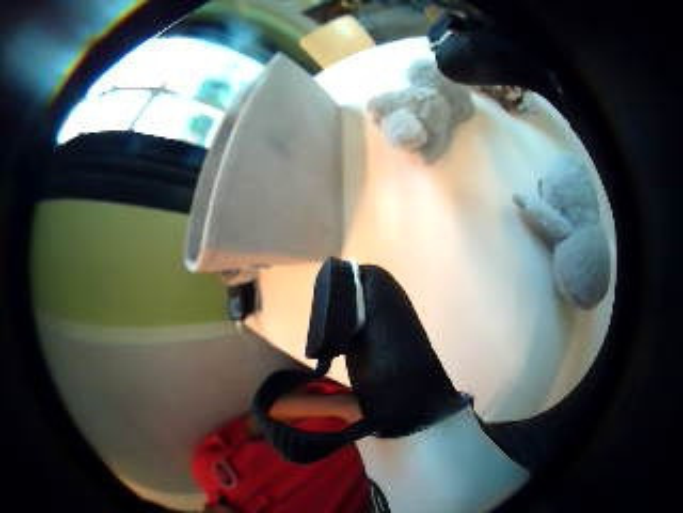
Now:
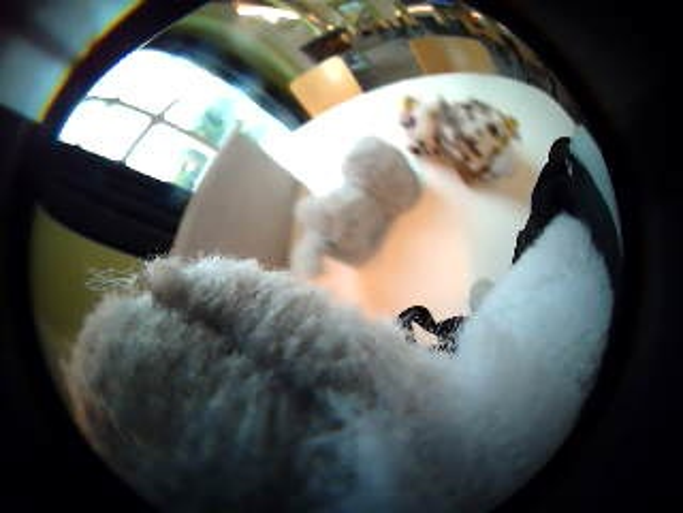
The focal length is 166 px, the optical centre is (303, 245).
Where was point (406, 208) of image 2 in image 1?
[461, 124]
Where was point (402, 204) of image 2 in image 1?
[458, 119]
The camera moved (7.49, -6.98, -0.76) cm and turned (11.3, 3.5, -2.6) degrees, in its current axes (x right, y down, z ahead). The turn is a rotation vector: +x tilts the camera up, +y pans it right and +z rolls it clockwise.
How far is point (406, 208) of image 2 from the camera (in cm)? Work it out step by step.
Match in image 1: (461, 124)
Lens distortion: too large to triangulate
Depth ≈ 15.6 cm
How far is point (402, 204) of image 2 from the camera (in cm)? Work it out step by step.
Match in image 1: (458, 119)
Lens distortion: too large to triangulate
Depth ≈ 15.4 cm
